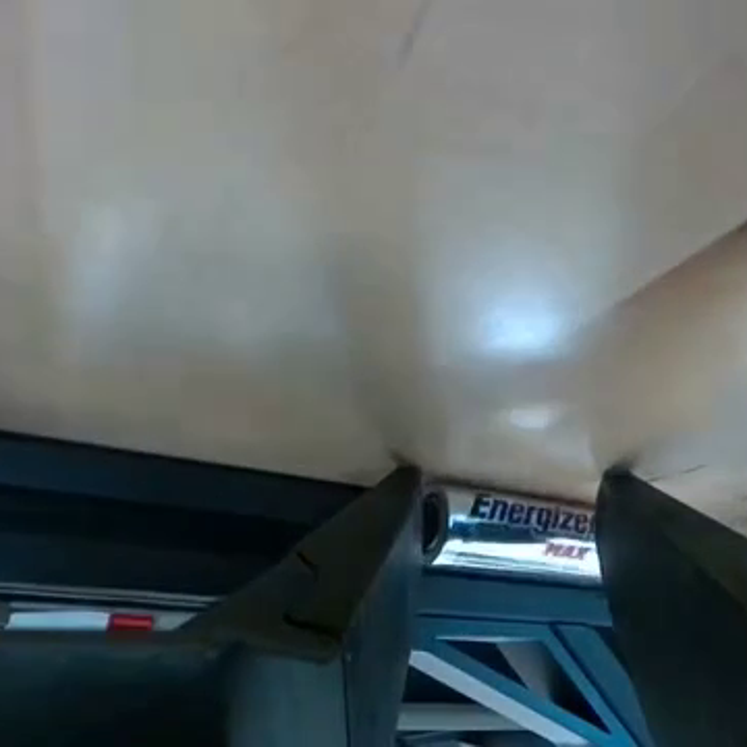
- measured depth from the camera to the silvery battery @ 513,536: 115 millimetres
